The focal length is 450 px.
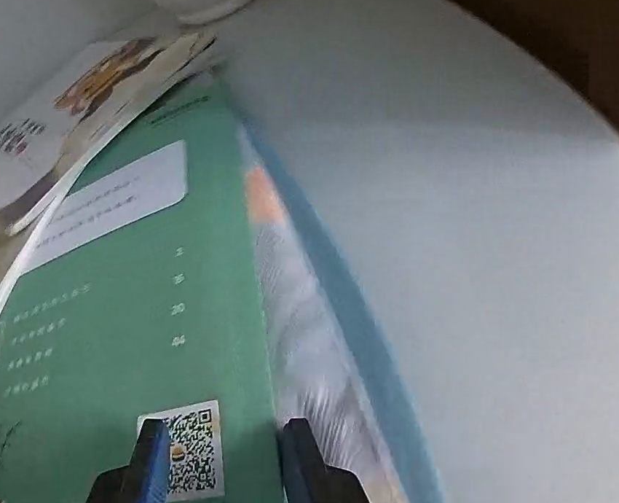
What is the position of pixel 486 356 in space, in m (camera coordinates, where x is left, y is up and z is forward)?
(-0.050, -0.027, 0.116)

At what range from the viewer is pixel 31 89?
0.354m

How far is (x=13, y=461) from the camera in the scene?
0.121 m

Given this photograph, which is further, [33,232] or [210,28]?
[210,28]

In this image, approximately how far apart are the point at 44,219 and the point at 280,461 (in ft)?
0.561

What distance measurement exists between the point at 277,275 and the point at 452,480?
0.083m

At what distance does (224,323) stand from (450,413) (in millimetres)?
71

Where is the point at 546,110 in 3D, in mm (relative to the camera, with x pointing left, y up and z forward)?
(-97, 58, 157)

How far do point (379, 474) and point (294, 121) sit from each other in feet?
0.477

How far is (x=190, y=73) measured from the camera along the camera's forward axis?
0.787 ft

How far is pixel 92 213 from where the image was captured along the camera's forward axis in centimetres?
18.7

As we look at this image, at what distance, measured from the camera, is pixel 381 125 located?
0.176 m

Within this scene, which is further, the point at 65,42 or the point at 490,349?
the point at 65,42

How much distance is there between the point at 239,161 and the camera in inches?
7.13

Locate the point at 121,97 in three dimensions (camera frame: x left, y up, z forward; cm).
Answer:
(10.7, 9.6, 24.2)

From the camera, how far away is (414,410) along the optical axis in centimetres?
11.3

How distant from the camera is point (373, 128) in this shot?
0.578 ft

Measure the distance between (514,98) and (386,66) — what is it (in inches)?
2.43

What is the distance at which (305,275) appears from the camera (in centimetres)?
14.5

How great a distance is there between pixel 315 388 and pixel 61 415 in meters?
0.086

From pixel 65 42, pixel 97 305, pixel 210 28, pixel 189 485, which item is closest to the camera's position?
pixel 189 485

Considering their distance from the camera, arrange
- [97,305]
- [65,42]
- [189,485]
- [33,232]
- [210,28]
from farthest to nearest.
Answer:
[65,42]
[210,28]
[33,232]
[97,305]
[189,485]

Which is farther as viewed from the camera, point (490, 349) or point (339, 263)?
point (339, 263)
